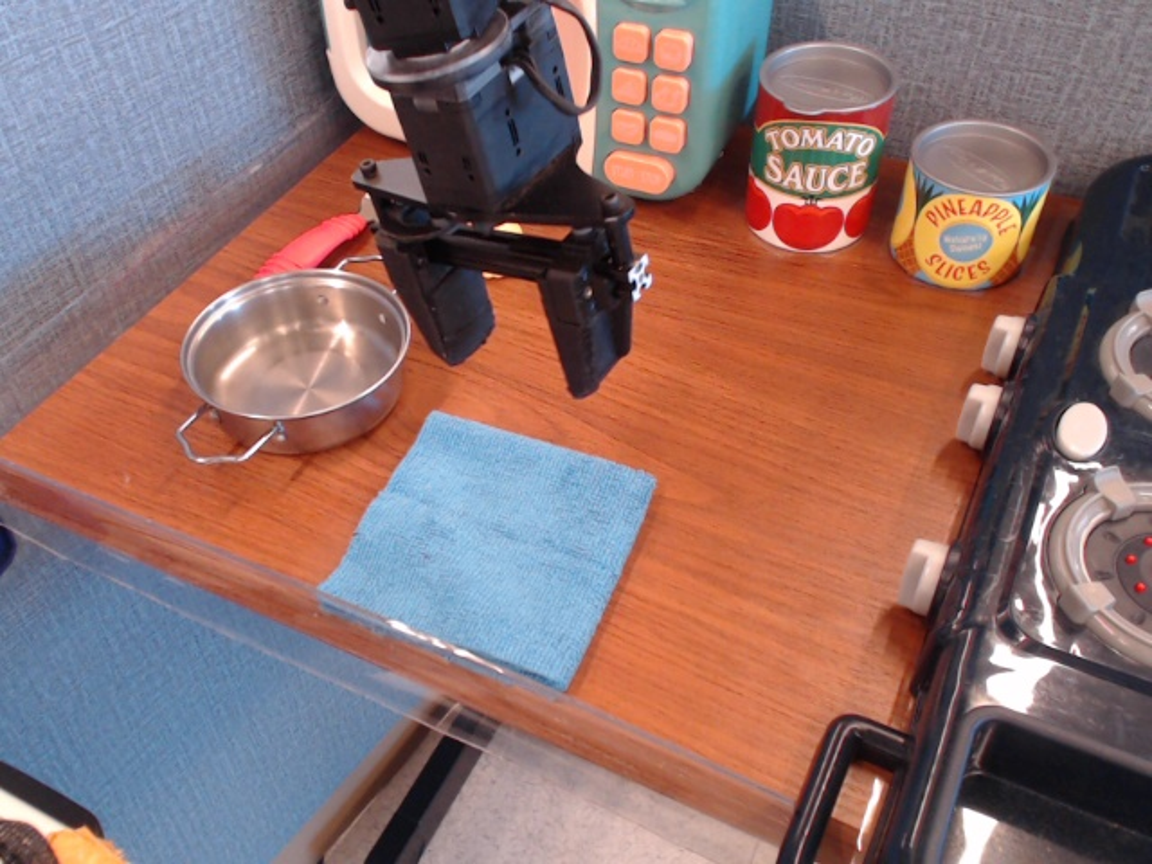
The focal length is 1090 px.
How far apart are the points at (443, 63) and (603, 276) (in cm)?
7.2
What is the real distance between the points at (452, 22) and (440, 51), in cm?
0.9
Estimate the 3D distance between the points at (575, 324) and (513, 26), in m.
0.083
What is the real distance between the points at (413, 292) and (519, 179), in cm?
6.0
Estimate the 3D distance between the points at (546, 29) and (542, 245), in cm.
6.0
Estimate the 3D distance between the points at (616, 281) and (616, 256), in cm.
0.7
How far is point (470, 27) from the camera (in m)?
0.279
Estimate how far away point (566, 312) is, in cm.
31.4
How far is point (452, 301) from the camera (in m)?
0.362
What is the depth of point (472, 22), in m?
0.280
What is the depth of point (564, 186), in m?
0.309
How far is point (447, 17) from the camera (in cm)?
27.5
